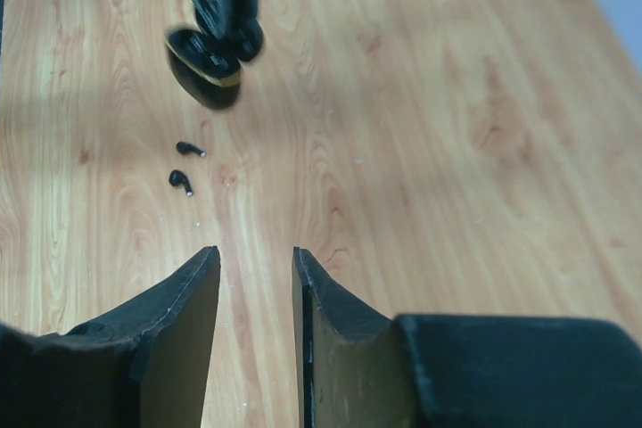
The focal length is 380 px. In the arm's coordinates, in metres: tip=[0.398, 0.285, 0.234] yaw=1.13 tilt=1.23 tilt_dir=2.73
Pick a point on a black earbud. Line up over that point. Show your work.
Black earbud: pixel (177, 178)
Where the gripper would land: (280, 311)
Offset right in the picture: about -0.106 m
Offset up in the picture: about 0.136 m
Picture right, in the arm's axes = (cos(yaw), sin(yaw)) = (cos(1.13), sin(1.13)) = (0.427, 0.904)
Picture up, in the arm's axes = (-sin(yaw), cos(yaw)) = (-0.904, 0.427)
Move = offset right * picture right + offset up * picture up = -0.106 * (0.427, 0.904) + 0.136 * (-0.904, 0.427) = (-0.168, -0.038) m
Target = tip + move = (0.398, 0.285) + (-0.168, -0.038) = (0.230, 0.247) m
Length of the move = sqrt((-0.168)^2 + (-0.038)^2) = 0.172 m
Lined up to begin with (within 0.02 m)? 0.172 >= 0.02, so no
